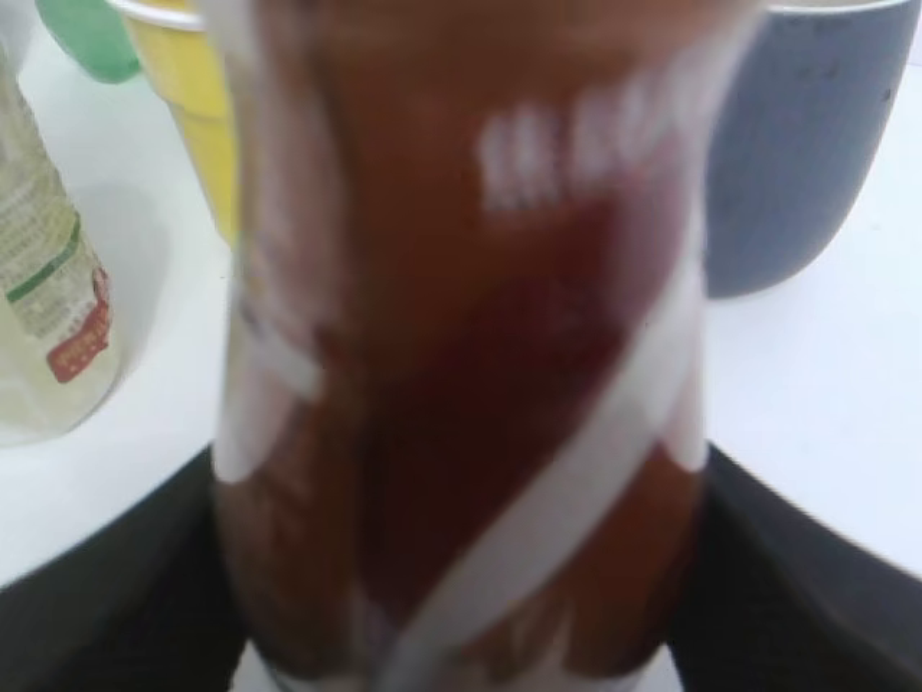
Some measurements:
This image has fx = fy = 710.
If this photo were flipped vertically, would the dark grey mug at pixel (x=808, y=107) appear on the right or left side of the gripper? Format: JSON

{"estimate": "right"}

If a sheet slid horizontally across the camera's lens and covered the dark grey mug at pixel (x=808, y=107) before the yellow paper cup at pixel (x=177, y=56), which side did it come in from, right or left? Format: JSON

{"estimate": "right"}

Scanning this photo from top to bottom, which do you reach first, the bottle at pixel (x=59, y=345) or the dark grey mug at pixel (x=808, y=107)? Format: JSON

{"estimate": "the dark grey mug"}

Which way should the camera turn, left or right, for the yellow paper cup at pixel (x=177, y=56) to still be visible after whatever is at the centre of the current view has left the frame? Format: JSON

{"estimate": "left"}

